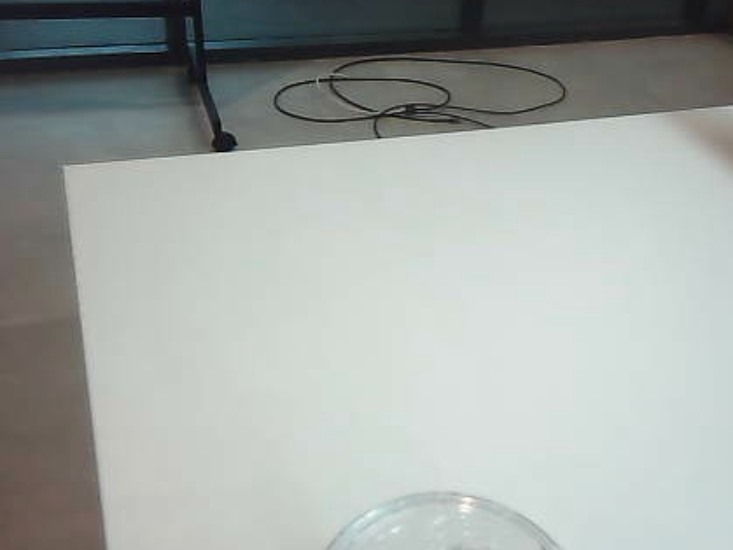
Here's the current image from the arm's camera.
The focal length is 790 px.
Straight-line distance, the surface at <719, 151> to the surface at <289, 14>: 7.1 ft.
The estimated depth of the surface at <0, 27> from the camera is 8.0 ft.
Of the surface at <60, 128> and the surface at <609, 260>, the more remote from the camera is the surface at <60, 128>.
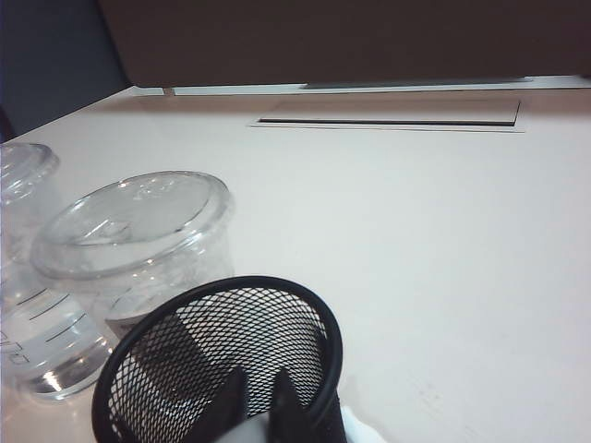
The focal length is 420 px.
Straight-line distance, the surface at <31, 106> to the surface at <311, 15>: 9.0 ft.
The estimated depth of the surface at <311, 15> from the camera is 2.2 ft.
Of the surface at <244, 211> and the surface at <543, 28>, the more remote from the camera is the surface at <543, 28>.
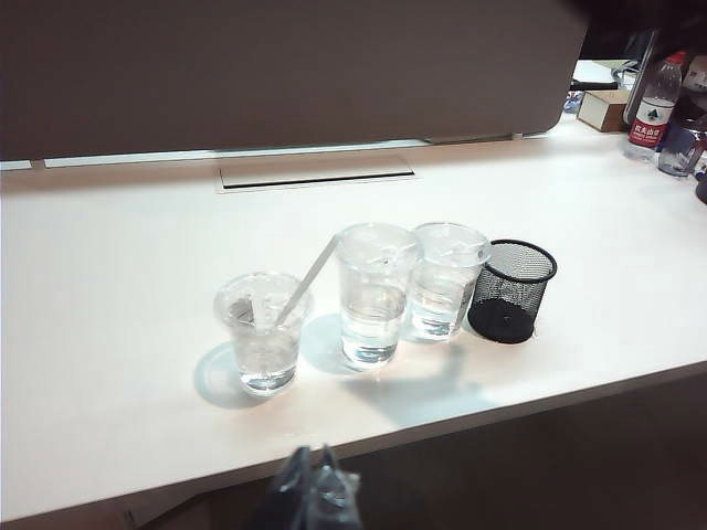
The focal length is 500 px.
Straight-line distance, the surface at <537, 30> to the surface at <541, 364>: 2.5 ft.
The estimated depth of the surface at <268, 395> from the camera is 1.7 ft.
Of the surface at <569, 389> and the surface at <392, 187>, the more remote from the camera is the surface at <392, 187>.
